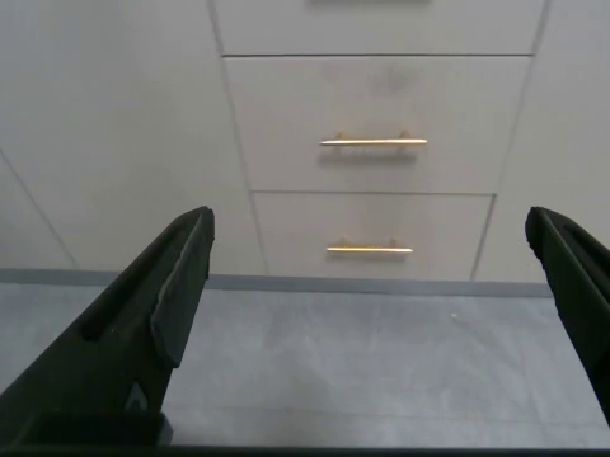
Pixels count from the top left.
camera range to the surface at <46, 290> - 98.0 cm
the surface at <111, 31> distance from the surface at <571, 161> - 64.1 cm
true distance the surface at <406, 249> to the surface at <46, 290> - 80.4 cm
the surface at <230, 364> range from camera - 79.4 cm
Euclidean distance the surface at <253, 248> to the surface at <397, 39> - 43.0 cm
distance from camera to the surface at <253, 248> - 76.6 cm
